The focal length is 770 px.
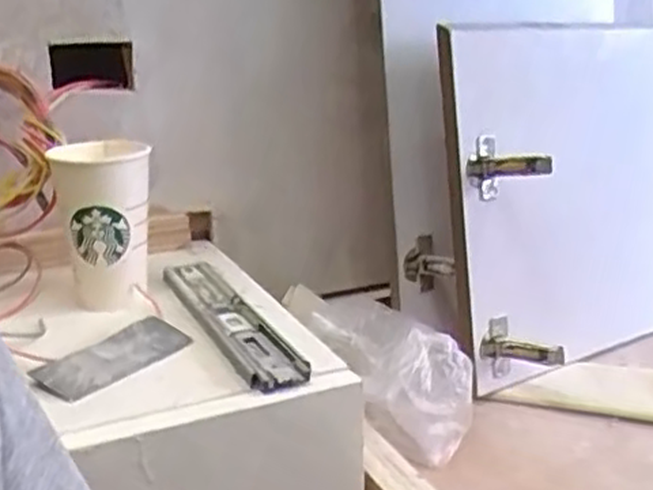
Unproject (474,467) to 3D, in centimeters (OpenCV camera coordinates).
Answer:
(13.0, 19.5, 68.0)

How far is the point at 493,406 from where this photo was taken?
0.776 metres

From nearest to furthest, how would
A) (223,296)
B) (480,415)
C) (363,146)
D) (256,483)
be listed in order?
(256,483)
(223,296)
(480,415)
(363,146)

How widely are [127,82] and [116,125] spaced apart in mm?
46

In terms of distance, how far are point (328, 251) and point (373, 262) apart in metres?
0.056

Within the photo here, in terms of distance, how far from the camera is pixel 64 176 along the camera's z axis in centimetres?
63.6

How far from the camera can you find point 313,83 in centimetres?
82.2

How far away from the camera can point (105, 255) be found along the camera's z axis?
0.654 meters

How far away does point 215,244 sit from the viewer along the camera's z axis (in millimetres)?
861

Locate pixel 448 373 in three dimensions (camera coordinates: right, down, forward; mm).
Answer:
(106, 112, 676)

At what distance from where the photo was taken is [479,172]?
2.485ft

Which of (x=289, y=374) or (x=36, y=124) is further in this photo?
(x=36, y=124)

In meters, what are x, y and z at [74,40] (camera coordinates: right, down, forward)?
(-0.247, -0.201, 0.761)

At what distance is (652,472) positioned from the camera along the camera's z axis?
0.664 metres

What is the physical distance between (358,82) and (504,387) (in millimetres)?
349

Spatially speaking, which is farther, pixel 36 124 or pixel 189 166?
pixel 189 166

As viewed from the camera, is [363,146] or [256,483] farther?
[363,146]

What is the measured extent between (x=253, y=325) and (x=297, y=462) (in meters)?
0.119

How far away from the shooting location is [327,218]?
3.136 feet

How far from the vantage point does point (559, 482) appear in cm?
64.6

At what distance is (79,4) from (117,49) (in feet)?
0.184

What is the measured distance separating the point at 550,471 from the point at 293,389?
10.69 inches

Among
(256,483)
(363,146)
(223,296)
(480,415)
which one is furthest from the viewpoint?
(363,146)
